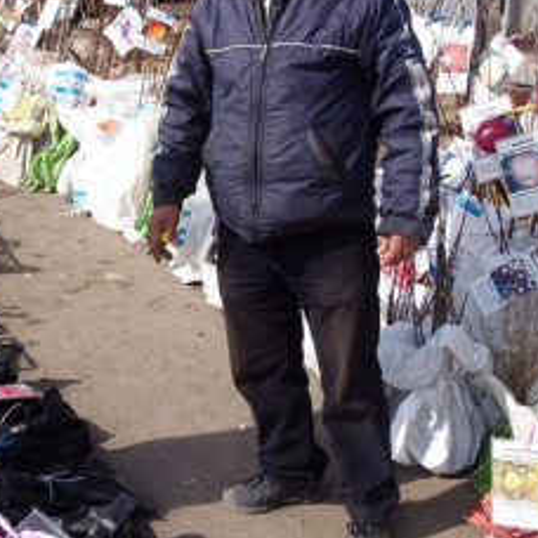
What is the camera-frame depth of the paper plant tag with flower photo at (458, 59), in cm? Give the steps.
Edges: (458, 25), (451, 95)
True span across the line of sight: about 28.2 cm
Span in the image = sqrt((458 - 451)^2 + (95 - 25)^2) = 70 px
Focal length: about 1070 px
Distance from the camera = focal length * true span / span in the image = 1070 * 28.2 / 70 = 431.1 cm
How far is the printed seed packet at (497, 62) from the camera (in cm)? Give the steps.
Edges: (513, 43), (483, 84)
True span across the line of sight: about 19.1 cm
Span in the image = sqrt((513 - 483)^2 + (84 - 43)^2) = 51 px
Distance from the camera = focal length * true span / span in the image = 1070 * 19.1 / 51 = 400.7 cm
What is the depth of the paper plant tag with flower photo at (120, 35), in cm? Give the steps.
Edges: (109, 41), (140, 16)
True span across the line of sight: about 24.4 cm
Span in the image = sqrt((140 - 109)^2 + (41 - 16)^2) = 40 px
Distance from the camera = focal length * true span / span in the image = 1070 * 24.4 / 40 = 652.7 cm
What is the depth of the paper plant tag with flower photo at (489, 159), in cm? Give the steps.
Edges: (480, 102), (499, 178)
True span across the line of sight: about 23.9 cm
Span in the image = sqrt((499 - 480)^2 + (178 - 102)^2) = 78 px
Distance from the camera = focal length * true span / span in the image = 1070 * 23.9 / 78 = 327.9 cm
